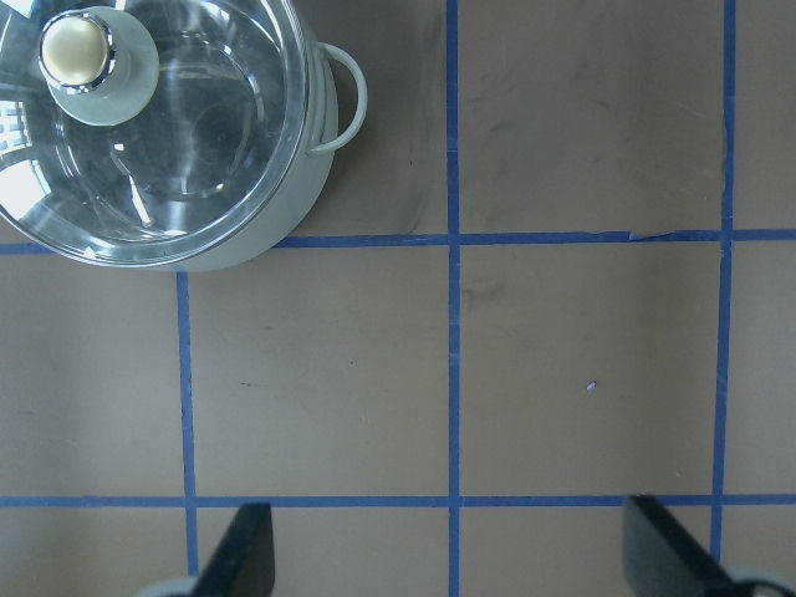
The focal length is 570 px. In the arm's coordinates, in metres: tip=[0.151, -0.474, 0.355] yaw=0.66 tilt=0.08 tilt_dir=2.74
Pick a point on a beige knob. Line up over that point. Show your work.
Beige knob: at (76, 50)
Going straight down, the gripper lands at: (430, 353)
Gap right in the picture ≈ -0.192 m
Gap up in the picture ≈ 0.192 m
Picture right, in the arm's axes = (cos(yaw), sin(yaw)) = (cos(0.66), sin(0.66)) = (0.790, 0.613)
Picture up, in the arm's axes = (-sin(yaw), cos(yaw)) = (-0.613, 0.790)
Move = gap right · picture right + gap up · picture up = -0.192 · (0.790, 0.613) + 0.192 · (-0.613, 0.790) = (-0.269, 0.034) m
Goal = tip + move = (0.151, -0.474) + (-0.269, 0.034) = (-0.118, -0.440) m
Distance to move = √((-0.269)² + 0.034²) = 0.271 m
Lined up to begin with (within 0.02 m)? 0.271 ≥ 0.02, so no
